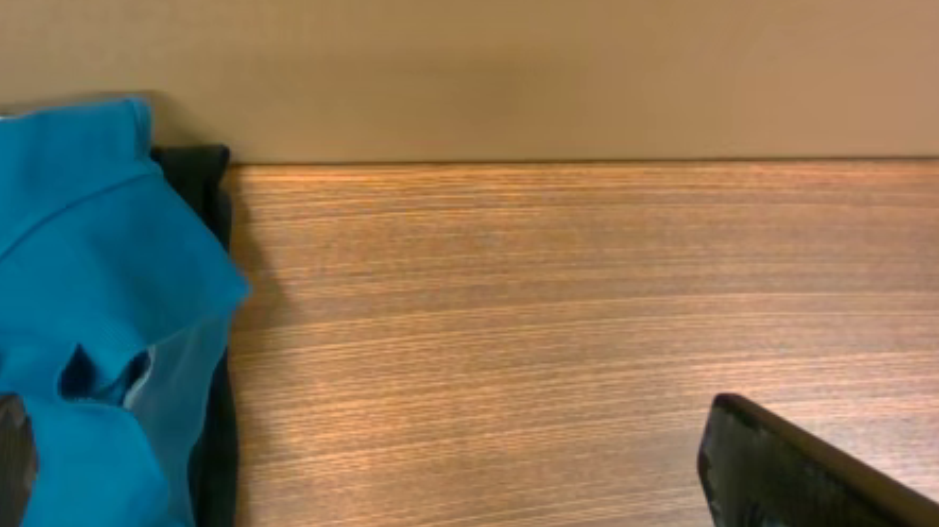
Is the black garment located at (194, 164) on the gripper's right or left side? Left for the black garment located at (194, 164).
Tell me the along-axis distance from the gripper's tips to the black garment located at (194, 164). Roughly 11.8 inches.
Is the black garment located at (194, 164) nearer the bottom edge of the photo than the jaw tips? No.
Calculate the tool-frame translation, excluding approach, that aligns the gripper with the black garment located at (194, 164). Shift 4.2 inches to the left and 3.8 inches down.
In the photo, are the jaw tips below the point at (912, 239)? Yes.
